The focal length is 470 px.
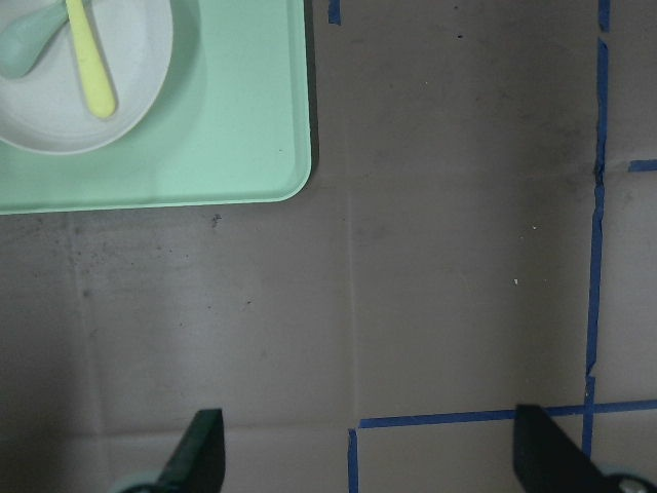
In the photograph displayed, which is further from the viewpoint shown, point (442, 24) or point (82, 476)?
point (82, 476)

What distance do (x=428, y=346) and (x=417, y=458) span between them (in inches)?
4.66

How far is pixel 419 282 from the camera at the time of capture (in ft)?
1.468

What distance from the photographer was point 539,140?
16.93 inches

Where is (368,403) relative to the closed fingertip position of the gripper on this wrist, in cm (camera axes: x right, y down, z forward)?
(2.2, 9.7, 30.5)

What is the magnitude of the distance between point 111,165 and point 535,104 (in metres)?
0.381

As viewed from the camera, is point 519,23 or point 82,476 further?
point 82,476

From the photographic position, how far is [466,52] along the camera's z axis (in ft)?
1.362

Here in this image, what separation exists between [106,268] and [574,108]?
44.9cm

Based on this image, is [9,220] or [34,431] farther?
[34,431]

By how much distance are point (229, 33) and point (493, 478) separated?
49.6 cm

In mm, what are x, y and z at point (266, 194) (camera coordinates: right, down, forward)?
(-62, -44, 428)

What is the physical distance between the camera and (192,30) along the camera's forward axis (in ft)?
1.325

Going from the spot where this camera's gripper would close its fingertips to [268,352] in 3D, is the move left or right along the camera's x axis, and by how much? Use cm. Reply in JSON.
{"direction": "left", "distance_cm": 7.4}

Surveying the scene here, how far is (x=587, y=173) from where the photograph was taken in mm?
437

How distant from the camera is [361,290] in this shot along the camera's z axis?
1.464 ft

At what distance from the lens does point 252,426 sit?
46.4 cm

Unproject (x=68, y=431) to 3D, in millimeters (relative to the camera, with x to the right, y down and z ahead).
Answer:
(-258, 183, 458)

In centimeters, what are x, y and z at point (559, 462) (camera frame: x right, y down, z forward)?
(5.5, 5.4, 11.6)

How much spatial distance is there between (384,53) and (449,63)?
0.058 meters

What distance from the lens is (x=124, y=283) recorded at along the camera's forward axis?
436mm

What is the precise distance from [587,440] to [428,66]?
0.402 m

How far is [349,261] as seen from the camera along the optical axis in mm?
441

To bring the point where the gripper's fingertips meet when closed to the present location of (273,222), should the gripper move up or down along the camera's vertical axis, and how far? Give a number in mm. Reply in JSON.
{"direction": "up", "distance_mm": 79}

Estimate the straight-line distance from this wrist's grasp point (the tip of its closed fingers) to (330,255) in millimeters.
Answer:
285
